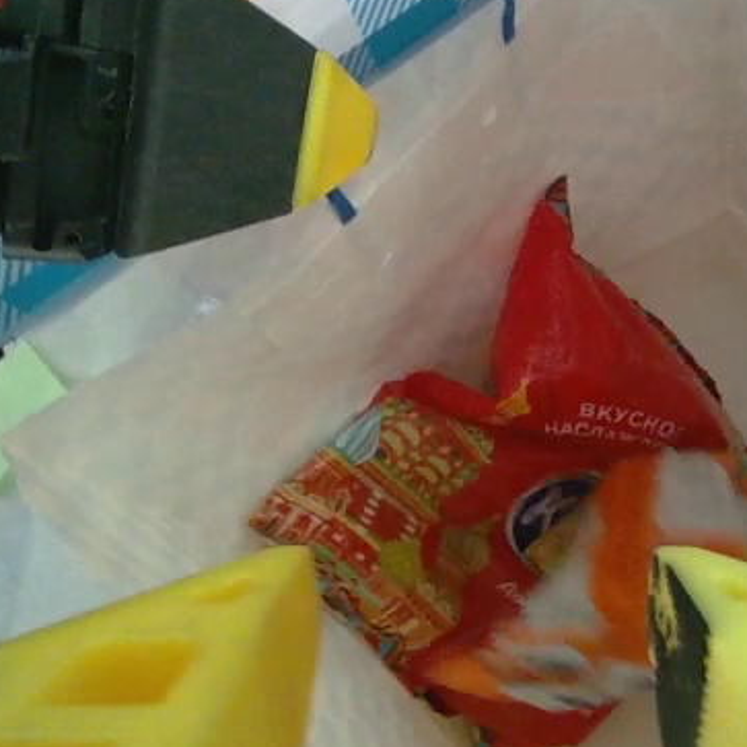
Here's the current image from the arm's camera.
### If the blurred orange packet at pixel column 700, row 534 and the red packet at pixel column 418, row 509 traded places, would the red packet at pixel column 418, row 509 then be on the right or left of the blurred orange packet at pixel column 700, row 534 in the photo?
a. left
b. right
b

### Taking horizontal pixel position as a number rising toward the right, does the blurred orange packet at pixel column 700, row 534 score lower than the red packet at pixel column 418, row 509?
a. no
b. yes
a

